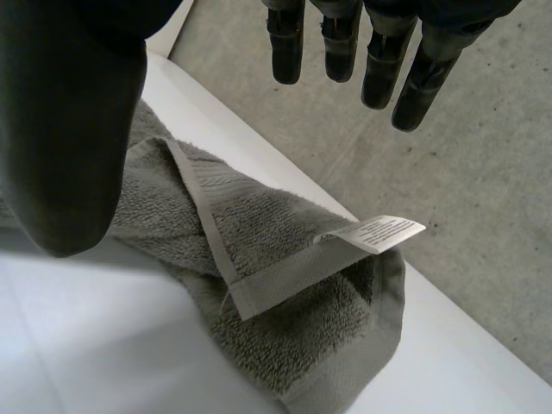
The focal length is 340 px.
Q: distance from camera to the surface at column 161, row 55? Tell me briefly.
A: 890 mm or so.
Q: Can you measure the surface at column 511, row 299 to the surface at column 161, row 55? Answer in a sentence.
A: I'd say 925 mm.
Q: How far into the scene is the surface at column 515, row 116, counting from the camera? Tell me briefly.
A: Maybe 498 mm.
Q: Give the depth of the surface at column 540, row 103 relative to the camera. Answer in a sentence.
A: I'd say 482 mm.
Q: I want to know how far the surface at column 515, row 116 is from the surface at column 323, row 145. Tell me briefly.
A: Approximately 311 mm.
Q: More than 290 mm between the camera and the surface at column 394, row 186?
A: Yep.
